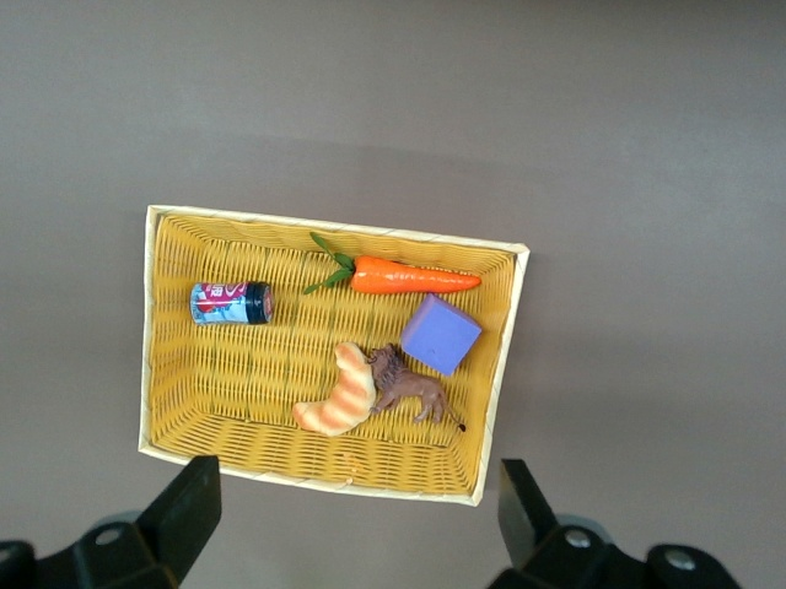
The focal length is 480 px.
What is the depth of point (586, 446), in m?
0.57
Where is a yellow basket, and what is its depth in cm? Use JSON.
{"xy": [222, 385], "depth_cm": 57.5}
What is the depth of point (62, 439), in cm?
59.5
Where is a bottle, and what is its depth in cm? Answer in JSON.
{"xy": [241, 301], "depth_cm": 50.3}
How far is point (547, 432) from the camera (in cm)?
57.0
